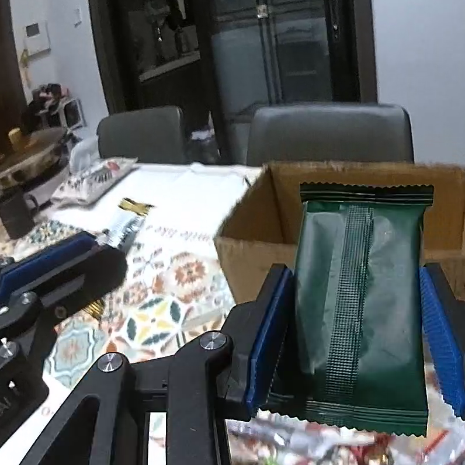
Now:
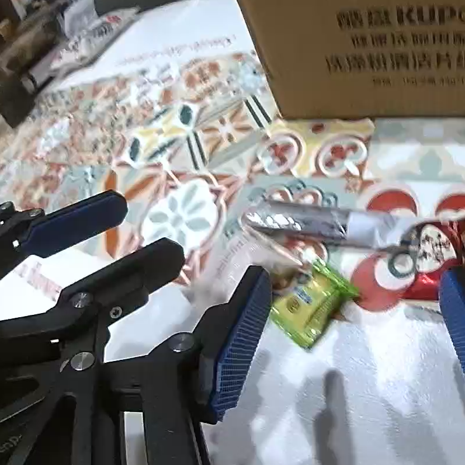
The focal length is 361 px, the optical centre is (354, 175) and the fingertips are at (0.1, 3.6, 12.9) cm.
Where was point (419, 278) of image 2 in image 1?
out of view
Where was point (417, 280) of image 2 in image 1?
out of view
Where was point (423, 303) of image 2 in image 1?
out of view
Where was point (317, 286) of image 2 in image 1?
out of view
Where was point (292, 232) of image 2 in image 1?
[254, 436]
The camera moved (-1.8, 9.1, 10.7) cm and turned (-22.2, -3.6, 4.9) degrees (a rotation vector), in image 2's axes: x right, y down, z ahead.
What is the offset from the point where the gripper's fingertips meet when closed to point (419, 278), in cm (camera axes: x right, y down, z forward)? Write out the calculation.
Match in image 1: out of view, so can't triangulate
Depth by eye ≈ 17.6 cm
Right of the camera ≈ 3.3 cm
Down from the camera ≈ 5.2 cm
Offset = (right, down, depth) − fingertips = (3.3, 5.2, 17.6) − (0.1, 3.6, 12.9) = (3.2, 1.6, 4.7) cm
Is that point where the fingertips would close? no
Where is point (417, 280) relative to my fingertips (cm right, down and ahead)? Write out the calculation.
Match in image 1: out of view, so can't triangulate
Depth by eye ≈ 17.7 cm
Right of the camera ≈ 3.2 cm
Down from the camera ≈ 5.3 cm
Offset = (right, down, depth) − fingertips = (3.2, 5.3, 17.7) − (0.1, 3.6, 12.9) = (3.1, 1.7, 4.8) cm
Is that point where the fingertips would close? no
